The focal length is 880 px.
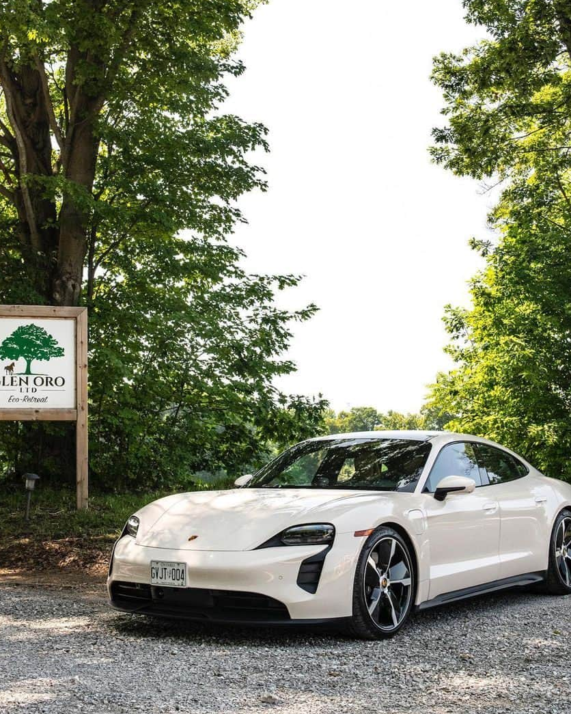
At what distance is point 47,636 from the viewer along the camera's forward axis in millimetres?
6190

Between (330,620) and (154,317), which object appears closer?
(330,620)

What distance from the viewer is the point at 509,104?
72.3 feet

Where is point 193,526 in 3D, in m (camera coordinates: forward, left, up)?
(6.32, 0.66, -1.22)

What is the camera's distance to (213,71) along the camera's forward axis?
16016 mm

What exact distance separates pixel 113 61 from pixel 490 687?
42.0ft

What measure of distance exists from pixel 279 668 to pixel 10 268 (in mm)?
11937

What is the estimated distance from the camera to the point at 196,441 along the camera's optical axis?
16.9 meters

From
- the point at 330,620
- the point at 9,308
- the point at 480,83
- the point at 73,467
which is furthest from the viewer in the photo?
the point at 480,83

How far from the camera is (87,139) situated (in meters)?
16.2

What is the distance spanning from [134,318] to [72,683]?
11.2m

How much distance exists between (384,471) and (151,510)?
1.89m

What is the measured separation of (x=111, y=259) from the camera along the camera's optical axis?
17.1 metres

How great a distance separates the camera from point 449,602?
23.8ft

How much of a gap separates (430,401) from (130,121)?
14059 millimetres

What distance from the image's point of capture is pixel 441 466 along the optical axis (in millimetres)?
7253

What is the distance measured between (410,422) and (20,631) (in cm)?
7088

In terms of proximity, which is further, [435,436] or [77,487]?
[77,487]

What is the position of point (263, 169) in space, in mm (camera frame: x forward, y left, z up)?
(16395, 419, 3525)

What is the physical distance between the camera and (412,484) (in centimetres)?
690

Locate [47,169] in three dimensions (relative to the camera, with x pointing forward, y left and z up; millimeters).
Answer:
(16824, 4627, 3650)

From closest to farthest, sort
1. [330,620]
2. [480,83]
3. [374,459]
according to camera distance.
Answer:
1. [330,620]
2. [374,459]
3. [480,83]

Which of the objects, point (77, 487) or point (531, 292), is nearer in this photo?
point (77, 487)
